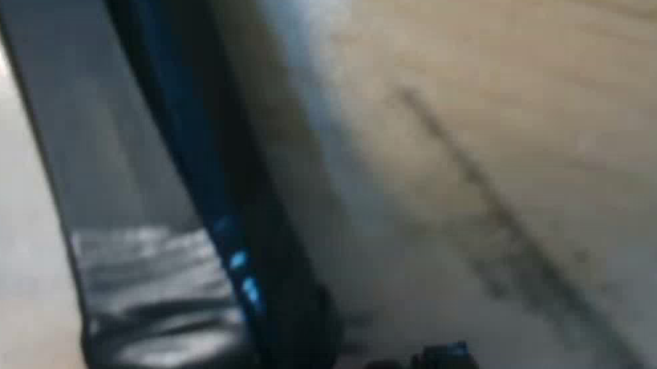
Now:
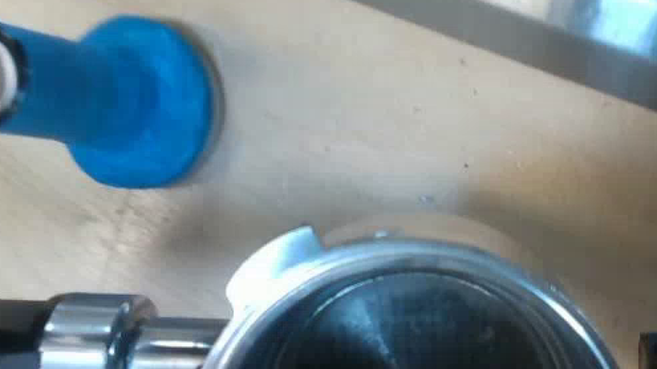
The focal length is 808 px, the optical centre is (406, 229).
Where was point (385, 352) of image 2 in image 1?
out of view
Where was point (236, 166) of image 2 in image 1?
out of view
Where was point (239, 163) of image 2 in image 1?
out of view
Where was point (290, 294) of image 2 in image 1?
out of view
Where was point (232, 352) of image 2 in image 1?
out of view
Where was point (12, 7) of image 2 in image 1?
out of view
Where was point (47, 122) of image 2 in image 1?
out of view
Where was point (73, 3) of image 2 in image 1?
out of view
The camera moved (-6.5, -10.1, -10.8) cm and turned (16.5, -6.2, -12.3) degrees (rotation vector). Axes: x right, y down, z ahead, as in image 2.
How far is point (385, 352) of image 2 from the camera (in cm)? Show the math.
Same point in image 1: out of view, so can't triangulate
Estimated depth ≈ 12.2 cm
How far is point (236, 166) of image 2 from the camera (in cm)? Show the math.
Same point in image 1: out of view, so can't triangulate
Estimated depth ≈ 24.5 cm
